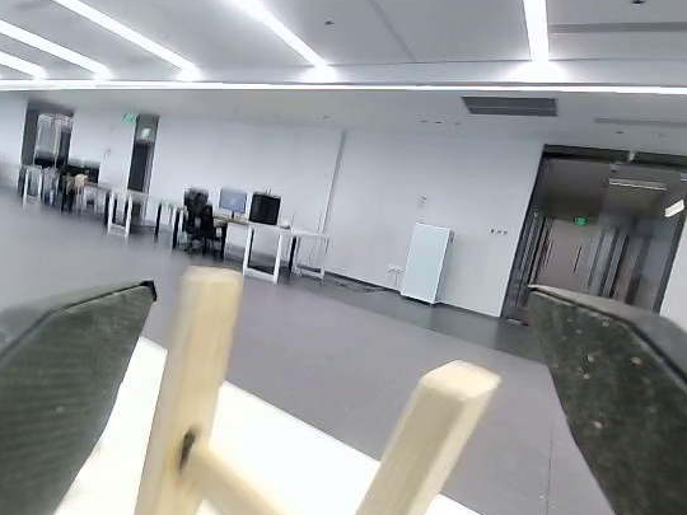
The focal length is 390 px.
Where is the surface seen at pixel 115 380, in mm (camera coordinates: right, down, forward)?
(-53, 29, 89)

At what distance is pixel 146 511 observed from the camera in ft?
0.693

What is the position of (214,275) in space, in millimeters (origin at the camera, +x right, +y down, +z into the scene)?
(-72, 10, 215)

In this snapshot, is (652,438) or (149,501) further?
(149,501)

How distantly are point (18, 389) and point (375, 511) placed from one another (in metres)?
0.130

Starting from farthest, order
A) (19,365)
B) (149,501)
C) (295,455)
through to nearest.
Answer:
(295,455), (149,501), (19,365)

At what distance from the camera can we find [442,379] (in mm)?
139

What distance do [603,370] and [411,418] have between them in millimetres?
78

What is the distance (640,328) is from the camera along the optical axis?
0.232ft

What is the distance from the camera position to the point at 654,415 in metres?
0.067

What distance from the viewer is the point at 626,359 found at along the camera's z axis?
0.235ft

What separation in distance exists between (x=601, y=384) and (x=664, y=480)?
18 mm

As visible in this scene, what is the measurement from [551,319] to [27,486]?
0.375 ft

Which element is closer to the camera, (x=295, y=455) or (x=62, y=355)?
(x=62, y=355)

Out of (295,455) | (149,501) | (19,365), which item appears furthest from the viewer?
(295,455)

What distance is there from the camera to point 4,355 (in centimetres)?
6.5

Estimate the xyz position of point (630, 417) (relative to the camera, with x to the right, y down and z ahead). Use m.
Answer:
(0.054, 0.030, 0.071)

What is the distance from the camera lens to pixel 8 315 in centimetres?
7.2

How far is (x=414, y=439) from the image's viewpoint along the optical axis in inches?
5.49

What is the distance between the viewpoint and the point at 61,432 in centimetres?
7.6

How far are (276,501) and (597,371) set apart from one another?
0.168 m

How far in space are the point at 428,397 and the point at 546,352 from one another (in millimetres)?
53
